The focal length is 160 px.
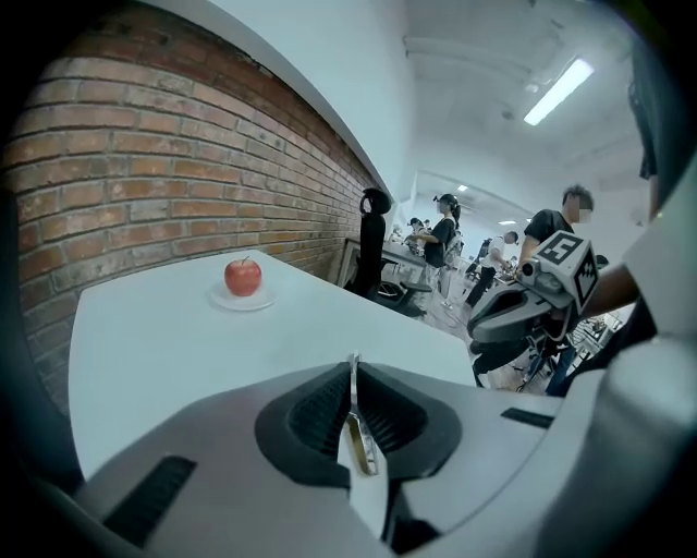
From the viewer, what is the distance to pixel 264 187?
23.45 inches

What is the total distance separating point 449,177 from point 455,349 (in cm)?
306.7

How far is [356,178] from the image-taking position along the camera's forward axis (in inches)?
52.55

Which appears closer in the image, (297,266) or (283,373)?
(283,373)

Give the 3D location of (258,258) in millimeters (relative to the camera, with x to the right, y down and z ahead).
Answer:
(-333, -77, 551)

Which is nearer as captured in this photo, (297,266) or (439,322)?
(297,266)

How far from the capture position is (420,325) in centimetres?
41.3

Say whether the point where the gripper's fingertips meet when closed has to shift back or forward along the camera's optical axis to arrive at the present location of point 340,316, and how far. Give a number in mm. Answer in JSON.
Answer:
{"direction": "forward", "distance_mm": 258}

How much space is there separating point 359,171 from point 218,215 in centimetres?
128.8

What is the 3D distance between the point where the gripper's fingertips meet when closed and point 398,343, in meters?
0.249

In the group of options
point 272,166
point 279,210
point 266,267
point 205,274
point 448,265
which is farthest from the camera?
point 448,265

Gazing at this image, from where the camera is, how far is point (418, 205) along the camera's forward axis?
11.842 feet

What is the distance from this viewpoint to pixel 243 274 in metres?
0.305

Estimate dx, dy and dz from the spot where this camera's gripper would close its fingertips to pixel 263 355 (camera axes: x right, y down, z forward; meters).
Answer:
(-0.139, 0.061, 0.108)

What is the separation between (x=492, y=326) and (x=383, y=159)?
5.644 feet

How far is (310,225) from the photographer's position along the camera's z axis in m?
1.014

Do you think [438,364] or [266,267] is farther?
[266,267]

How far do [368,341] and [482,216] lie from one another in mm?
4542

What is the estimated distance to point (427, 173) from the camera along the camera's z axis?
8.017ft

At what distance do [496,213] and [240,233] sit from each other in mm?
4760

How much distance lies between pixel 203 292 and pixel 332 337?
0.308m

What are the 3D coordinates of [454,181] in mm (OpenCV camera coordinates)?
(1788, -1693, 2296)

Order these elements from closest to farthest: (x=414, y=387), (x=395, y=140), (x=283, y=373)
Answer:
(x=414, y=387) < (x=283, y=373) < (x=395, y=140)

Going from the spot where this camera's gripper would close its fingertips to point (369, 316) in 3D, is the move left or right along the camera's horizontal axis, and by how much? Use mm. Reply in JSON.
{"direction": "right", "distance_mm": 40}

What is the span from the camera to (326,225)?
1190mm

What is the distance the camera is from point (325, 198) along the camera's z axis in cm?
104.3

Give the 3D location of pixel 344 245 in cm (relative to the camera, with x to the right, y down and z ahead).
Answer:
(-5.8, -35.3, 166.6)
